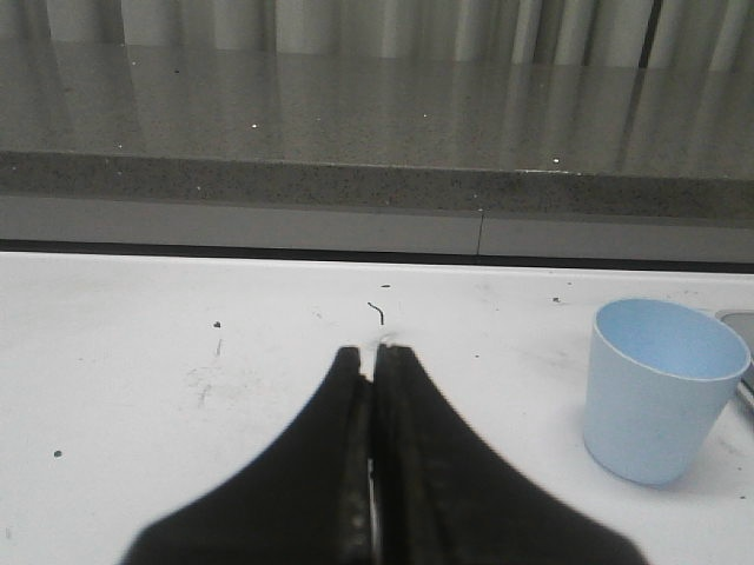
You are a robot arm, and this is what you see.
Q1. So how long's the cup?
A1. 103 mm

Q2. Find the depth of the cup.
A2. 287 mm

